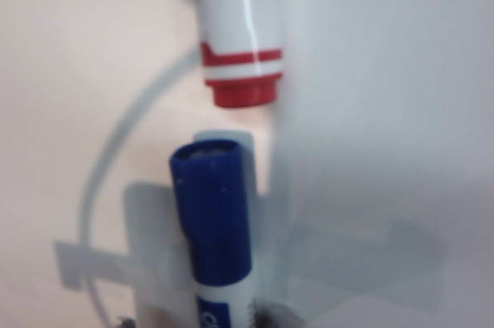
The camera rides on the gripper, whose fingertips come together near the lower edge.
Q: For a student exercise: find the displacement, in the gripper frame, from the fingertips to the red-ended white marker at <240, 37>. Roughly is fine.
A: Right: 0.01 m; up: 0.07 m; forward: 0.00 m
Q: Give the vertical distance between the gripper's pointing direction and the blue marker at <205, 168> in the hand-mounted camera view. Roughly is fine.
A: Up: 0.04 m
